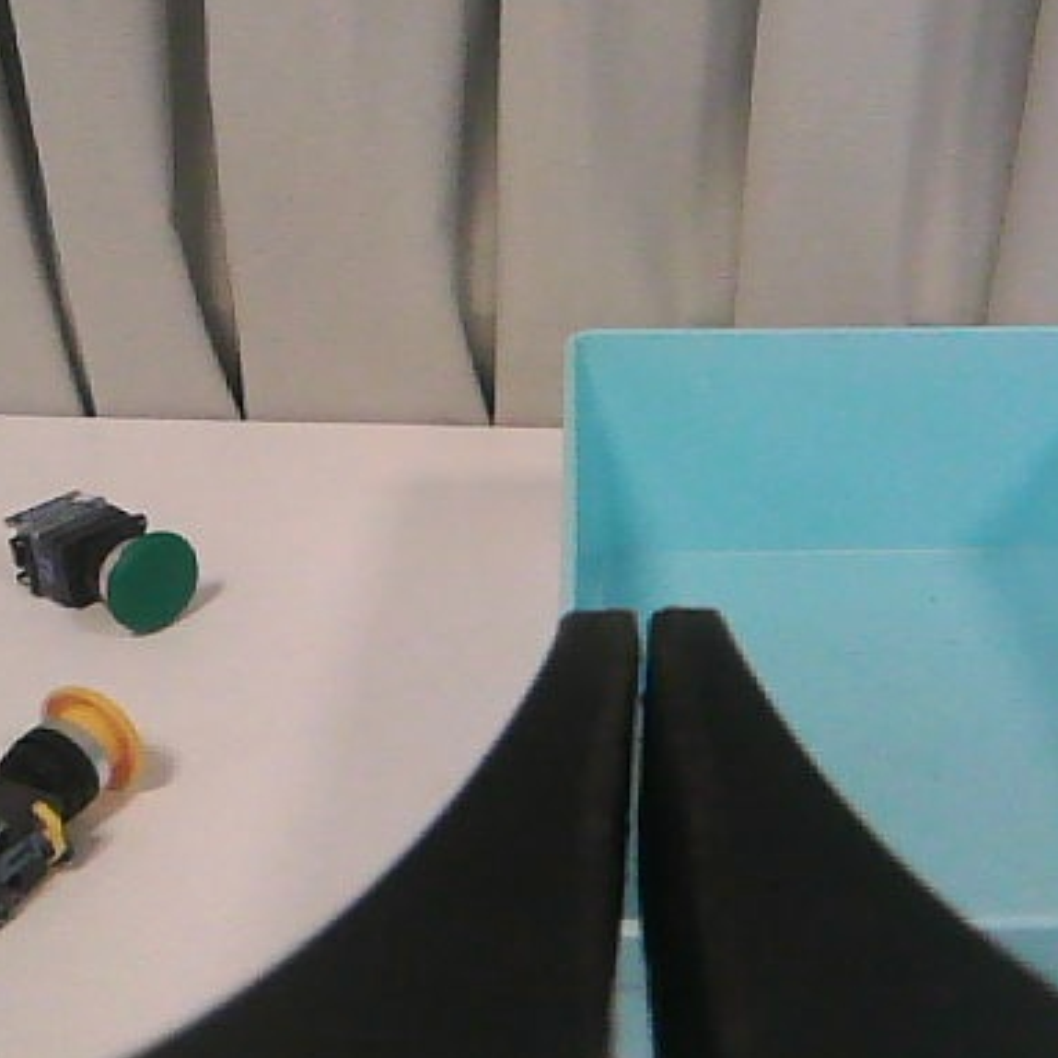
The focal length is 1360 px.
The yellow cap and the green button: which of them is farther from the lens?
From the camera's viewpoint, the farther of the yellow cap and the green button is the green button.
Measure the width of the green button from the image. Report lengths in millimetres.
To fit around the green button, the fingers should spread 32 millimetres.
